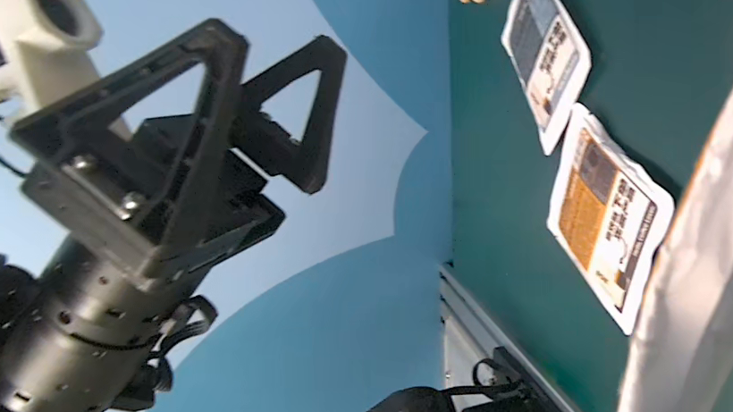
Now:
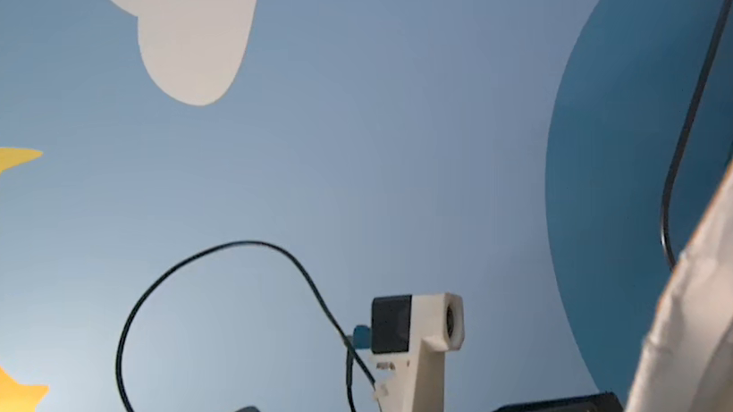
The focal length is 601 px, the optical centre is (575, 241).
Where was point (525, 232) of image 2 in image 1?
out of view
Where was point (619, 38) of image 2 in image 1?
out of view
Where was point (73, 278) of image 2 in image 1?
out of view
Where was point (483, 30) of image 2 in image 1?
out of view
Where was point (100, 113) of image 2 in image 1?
out of view
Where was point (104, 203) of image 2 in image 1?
out of view
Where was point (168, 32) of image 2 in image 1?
out of view
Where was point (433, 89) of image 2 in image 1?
out of view
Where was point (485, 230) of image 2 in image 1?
out of view
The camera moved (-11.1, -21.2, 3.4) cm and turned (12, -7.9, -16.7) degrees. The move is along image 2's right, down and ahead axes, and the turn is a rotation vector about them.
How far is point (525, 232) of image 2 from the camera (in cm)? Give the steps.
In image 1: out of view, so can't triangulate
Depth by eye: about 65.8 cm
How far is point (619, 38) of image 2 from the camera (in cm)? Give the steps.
In image 1: out of view, so can't triangulate
Depth by eye: about 65.5 cm
